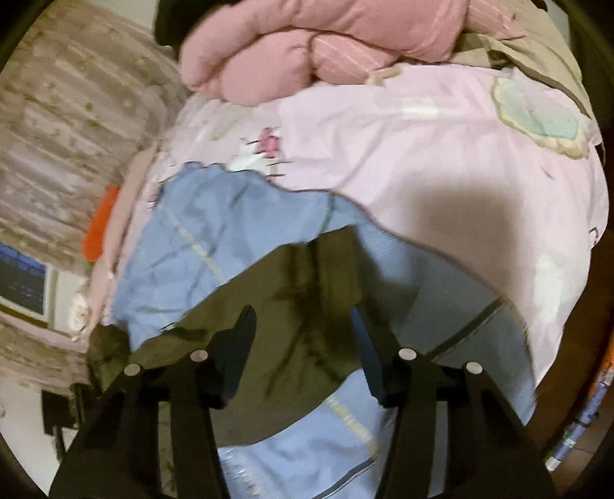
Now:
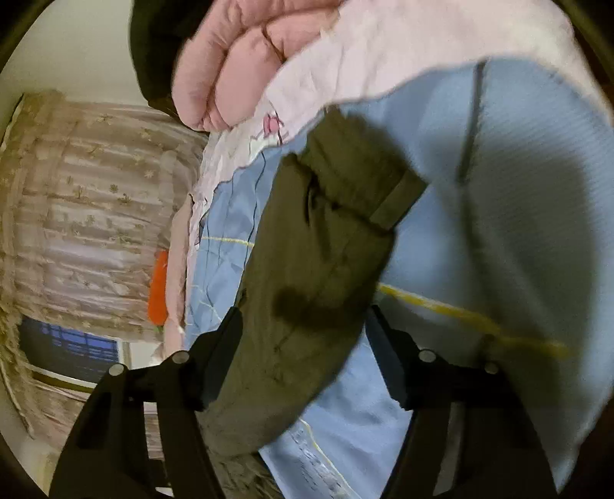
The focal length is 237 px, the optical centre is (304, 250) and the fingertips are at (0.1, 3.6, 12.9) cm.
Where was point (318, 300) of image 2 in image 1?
[278, 374]
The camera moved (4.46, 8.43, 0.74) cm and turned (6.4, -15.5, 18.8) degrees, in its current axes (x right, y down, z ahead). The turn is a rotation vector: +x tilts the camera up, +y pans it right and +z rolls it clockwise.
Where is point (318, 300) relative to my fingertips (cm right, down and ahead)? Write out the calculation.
In image 1: (278, 374)
Lens distortion: too large to triangulate
Depth ≈ 13.7 cm
Right of the camera = (x − centre x) × depth / focal length = (318 − 304) × 13.7 / 237 = 0.8 cm
Down from the camera = (y − centre y) × depth / focal length = (300 − 250) × 13.7 / 237 = 2.9 cm
Offset = (right, down, depth) − fingertips = (0.8, 2.9, 13.7) − (0.1, 3.6, 12.9) = (0.7, -0.7, 0.8) cm
Between the fingers? maybe
